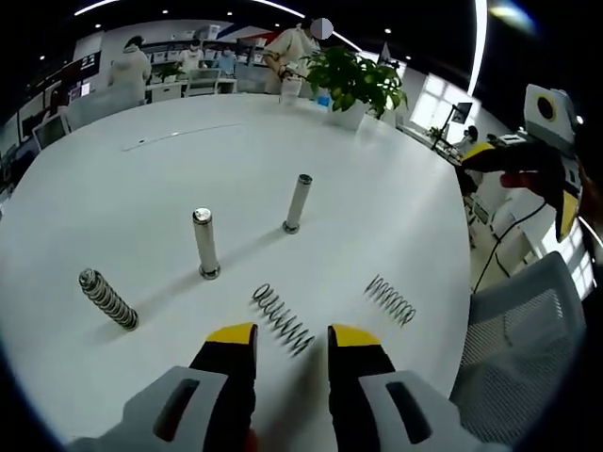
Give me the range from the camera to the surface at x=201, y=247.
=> 11.5cm
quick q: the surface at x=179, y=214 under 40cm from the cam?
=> yes
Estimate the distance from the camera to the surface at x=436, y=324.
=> 15.1cm
